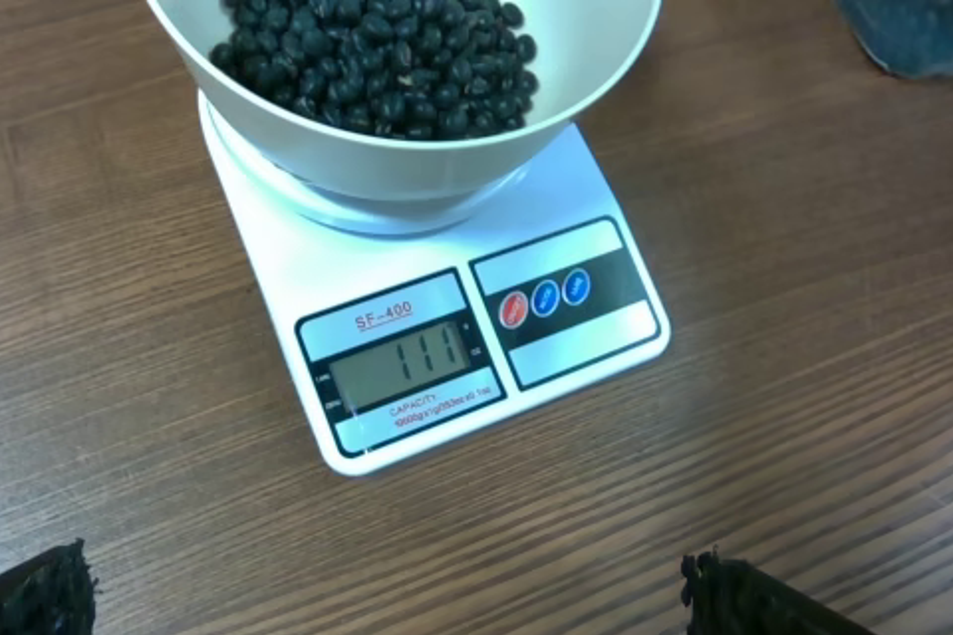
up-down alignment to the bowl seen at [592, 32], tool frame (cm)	7.6 up
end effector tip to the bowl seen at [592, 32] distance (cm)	21.7
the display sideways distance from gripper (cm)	1.0 left
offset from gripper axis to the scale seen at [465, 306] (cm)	2.3 right and 2.1 down
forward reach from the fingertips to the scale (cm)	16.6
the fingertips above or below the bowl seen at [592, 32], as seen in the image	below
